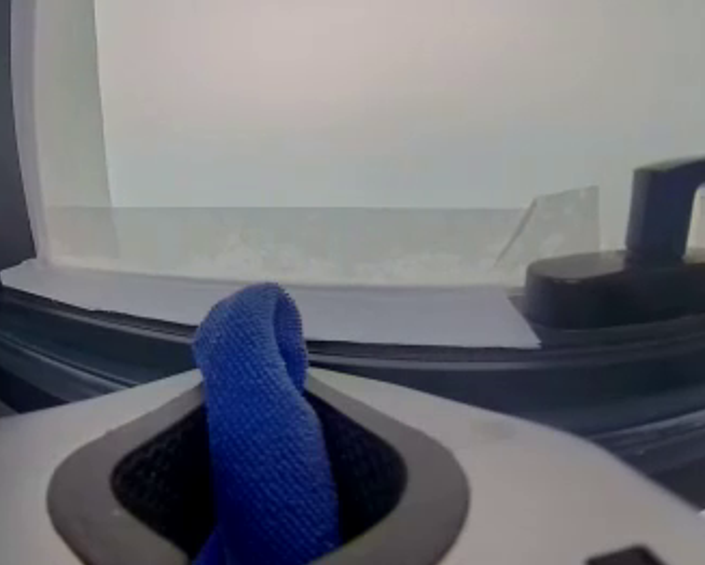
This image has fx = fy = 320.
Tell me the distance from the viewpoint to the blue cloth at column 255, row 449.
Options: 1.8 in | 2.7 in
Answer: 2.7 in
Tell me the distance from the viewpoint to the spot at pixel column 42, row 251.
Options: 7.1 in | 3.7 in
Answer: 7.1 in
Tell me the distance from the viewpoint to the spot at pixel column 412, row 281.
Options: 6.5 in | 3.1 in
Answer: 6.5 in
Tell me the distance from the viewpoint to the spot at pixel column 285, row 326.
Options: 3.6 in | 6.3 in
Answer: 3.6 in
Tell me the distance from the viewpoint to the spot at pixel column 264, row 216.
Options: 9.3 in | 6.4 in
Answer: 6.4 in
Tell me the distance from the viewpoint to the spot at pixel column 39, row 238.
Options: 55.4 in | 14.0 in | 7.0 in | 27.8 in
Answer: 7.0 in
